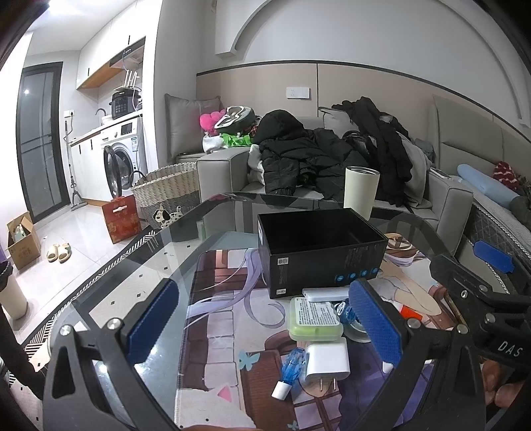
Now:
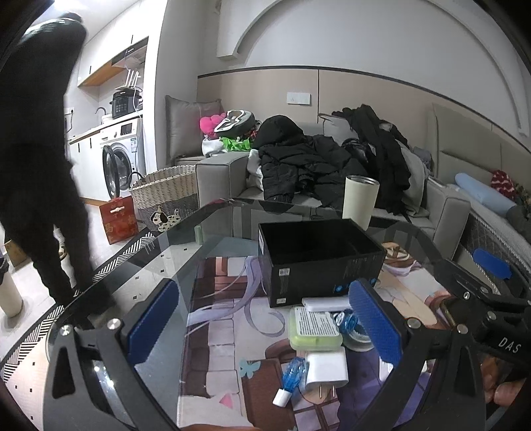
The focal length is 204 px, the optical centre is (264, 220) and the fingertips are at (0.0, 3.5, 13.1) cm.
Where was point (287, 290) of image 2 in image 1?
[287, 280]
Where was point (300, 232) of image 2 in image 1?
[299, 222]
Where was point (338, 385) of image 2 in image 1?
[339, 377]
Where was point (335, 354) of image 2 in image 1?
[336, 345]
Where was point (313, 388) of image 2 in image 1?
[314, 380]
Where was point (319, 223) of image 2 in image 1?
[319, 212]
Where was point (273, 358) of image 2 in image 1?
[273, 349]
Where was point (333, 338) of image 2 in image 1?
[333, 328]
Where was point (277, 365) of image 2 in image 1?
[277, 356]
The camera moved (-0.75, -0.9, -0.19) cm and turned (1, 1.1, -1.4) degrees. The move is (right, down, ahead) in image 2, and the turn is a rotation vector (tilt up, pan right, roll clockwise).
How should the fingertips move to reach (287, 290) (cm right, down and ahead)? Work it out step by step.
Match in image 1: (287, 280)
Lens distortion: small
Without the rotation = (287, 280) rotated by (-1, -1.1, 1.4) degrees = (282, 284)
Disparity in y = 284 - 290 = -6 px, too small to triangulate
Estimated depth ≈ 25.2 cm
Right of the camera ≈ 3.0 cm
Down from the camera ≈ 9.0 cm
From the fingertips = (right, down, depth) - fingertips = (3.0, 9.0, 25.2) - (0.0, 3.5, 13.1) = (3.0, 5.5, 12.1) cm
Is that point where the fingertips would close? no
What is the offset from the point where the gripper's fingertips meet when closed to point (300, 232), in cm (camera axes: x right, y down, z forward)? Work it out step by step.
Match in image 1: (299, 222)
Lens distortion: small
Without the rotation = (299, 222) rotated by (-1, -1.1, 1.4) degrees = (295, 226)
Disparity in y = 226 - 232 = -6 px, too small to triangulate
Estimated depth ≈ 34.8 cm
Right of the camera = (x - centre x) * depth / focal length = (300 - 264) * 34.8 / 204 = 6.1 cm
Down from the camera = (y - centre y) * depth / focal length = (232 - 220) * 34.8 / 204 = 2.0 cm
From the fingertips = (right, down, depth) - fingertips = (6.1, 2.0, 34.8) - (0.0, 3.5, 13.1) = (6.1, -1.5, 21.7) cm
Is that point where the fingertips would close? no
